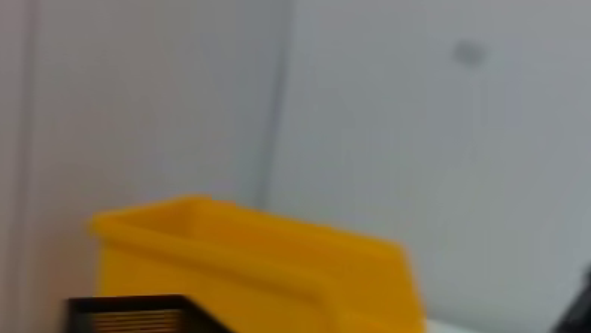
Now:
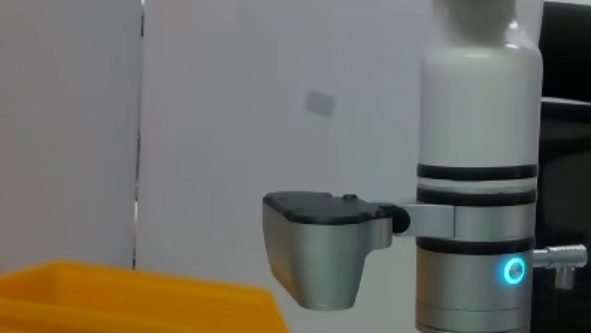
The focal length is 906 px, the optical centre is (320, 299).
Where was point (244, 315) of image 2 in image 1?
[372, 270]
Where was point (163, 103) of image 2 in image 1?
[308, 46]
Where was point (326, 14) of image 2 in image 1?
out of view
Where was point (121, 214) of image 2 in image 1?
[256, 153]
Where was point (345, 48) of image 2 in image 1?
[501, 3]
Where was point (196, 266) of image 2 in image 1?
[323, 212]
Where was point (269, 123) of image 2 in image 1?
[412, 74]
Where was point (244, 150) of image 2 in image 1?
[383, 99]
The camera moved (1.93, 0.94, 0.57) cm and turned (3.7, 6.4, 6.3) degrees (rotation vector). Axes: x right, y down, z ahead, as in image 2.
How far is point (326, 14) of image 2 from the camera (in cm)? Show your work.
In image 1: out of view, so can't triangulate
Depth: about 88.7 cm
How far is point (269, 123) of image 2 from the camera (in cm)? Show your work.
In image 1: (412, 74)
Lens distortion: small
Without the rotation = (412, 74) rotated by (-3.7, -6.4, -6.3) degrees = (288, 133)
Shift in x = 288 - 269 = 19 px
Pixels from centre = 288 - 320 = -32 px
Depth = (focal length * move right - pixels from centre * move ahead) / shift = (906 * 1.93 - (-32) * 0.57) / 19 = (1748.58 - (-18.24)) / 19 = 1766.82 / 19 = 93.0 cm
